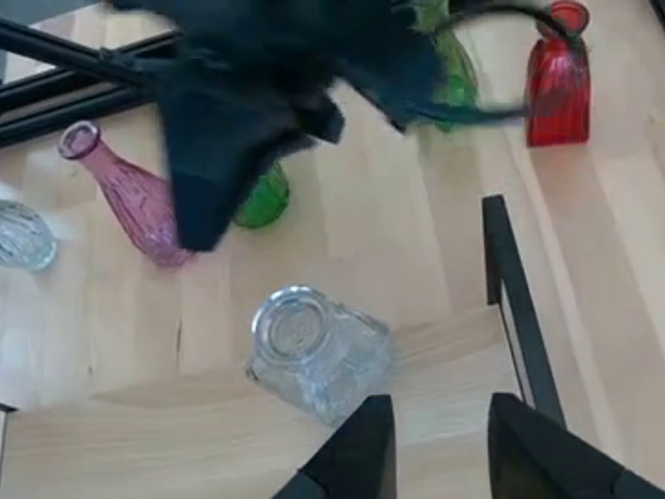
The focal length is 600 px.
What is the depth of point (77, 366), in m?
0.535
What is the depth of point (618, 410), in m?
0.419
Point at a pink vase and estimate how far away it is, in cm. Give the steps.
Pixel: (139, 192)
Edge pixels: (77, 123), (187, 257)
Size in pixels = sqrt((187 - 77)**2 + (257 - 123)**2) = 173 px
True size ~ 14.5 cm
Depth = focal length * true size / size in pixels = 600 * 14.5 / 173 = 50.3 cm
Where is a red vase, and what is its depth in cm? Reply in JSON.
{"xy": [556, 66], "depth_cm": 45.3}
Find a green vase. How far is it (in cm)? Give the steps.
Pixel: (269, 203)
Edge pixels: (248, 228), (284, 177)
Size in pixels = sqrt((284 - 248)**2 + (228 - 177)**2) = 62 px
True size ~ 5.7 cm
Depth = focal length * true size / size in pixels = 600 * 5.7 / 62 = 55.2 cm
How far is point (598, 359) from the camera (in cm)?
43.6
